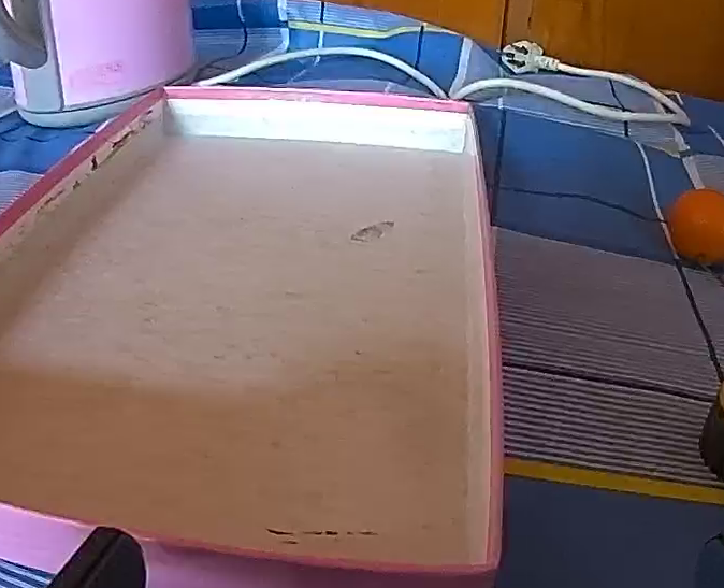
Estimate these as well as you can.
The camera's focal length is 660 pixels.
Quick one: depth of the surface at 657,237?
Approx. 12.6 inches
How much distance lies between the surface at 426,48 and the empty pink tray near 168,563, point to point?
Approx. 19.7 inches
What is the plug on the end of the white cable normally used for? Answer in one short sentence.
It is used to connect an electrical device to a power socket.
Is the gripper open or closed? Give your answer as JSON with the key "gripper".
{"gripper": "open"}
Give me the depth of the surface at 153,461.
Approx. 7.0 inches
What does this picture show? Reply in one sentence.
An empty shallow box with pink edges sits on a blue patterned cloth, with a pink appliance, a white cable with a plug and a round orange object around it.
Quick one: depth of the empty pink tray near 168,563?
Approx. 5.0 inches
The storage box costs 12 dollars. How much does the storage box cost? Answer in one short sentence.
The storage box costs 12 dollars.
